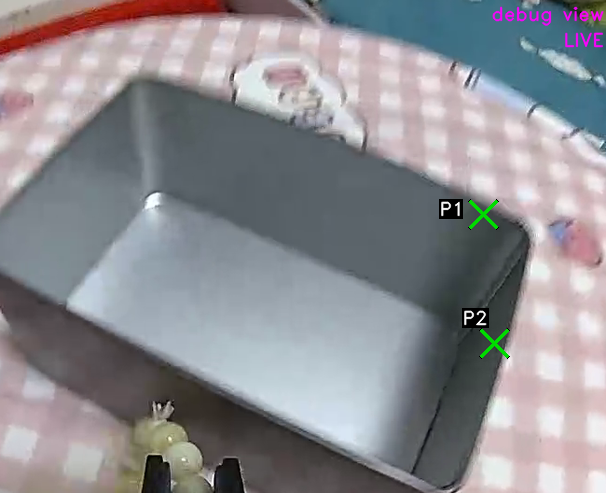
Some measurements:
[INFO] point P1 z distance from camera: 17.6 cm
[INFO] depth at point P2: 15.5 cm
